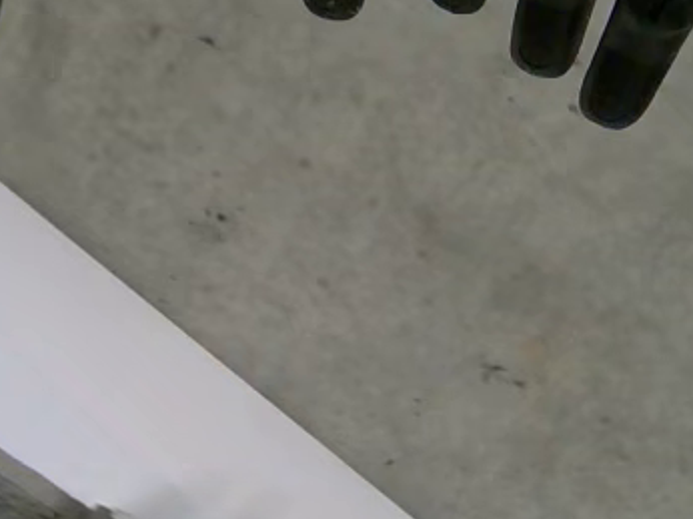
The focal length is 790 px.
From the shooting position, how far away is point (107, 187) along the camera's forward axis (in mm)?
545

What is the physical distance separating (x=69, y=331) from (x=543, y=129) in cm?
30.2

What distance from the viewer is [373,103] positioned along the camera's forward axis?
506 millimetres

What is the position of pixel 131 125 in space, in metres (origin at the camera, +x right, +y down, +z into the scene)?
(-0.148, -0.092, 0.540)

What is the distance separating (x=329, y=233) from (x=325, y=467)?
0.488ft

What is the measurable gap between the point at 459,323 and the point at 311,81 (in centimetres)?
18.1

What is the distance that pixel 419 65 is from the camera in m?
0.499

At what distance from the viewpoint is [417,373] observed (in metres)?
0.506

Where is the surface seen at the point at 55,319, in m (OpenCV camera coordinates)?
(-0.162, 0.033, 0.430)

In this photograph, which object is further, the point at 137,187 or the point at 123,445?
the point at 137,187

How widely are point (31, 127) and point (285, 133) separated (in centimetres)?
18.9

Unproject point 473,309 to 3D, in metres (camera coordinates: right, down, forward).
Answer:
(0.079, 0.032, 0.497)

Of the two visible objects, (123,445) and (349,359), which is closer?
(123,445)

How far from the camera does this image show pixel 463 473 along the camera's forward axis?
1.646 feet

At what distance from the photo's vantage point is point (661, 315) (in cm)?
47.5

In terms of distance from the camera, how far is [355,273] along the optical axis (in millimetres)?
511

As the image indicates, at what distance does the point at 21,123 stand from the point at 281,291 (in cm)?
22.7

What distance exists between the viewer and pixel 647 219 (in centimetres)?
47.5

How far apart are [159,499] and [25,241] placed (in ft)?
0.750

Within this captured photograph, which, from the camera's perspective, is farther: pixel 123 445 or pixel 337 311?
pixel 337 311

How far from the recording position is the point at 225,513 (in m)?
0.368
